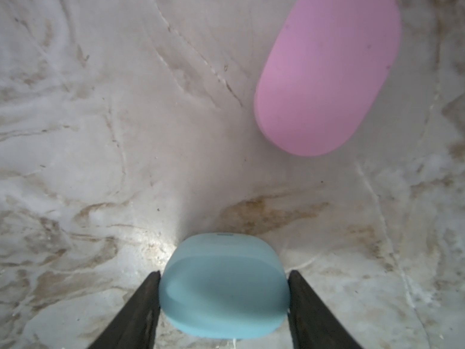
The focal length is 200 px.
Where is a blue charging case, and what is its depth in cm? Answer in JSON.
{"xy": [224, 287], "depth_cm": 8.7}
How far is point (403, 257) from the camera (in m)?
0.108
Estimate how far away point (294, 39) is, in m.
0.070
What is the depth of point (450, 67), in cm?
9.1
